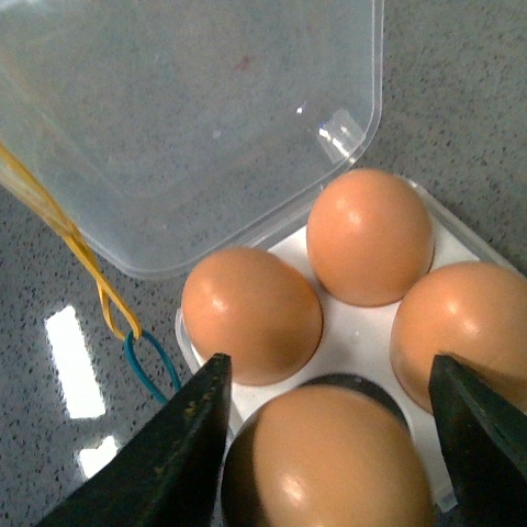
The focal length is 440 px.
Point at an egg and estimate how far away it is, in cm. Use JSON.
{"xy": [251, 310], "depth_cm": 12.4}
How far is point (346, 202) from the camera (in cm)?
12.9
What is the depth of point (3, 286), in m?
0.239
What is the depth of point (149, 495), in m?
0.062
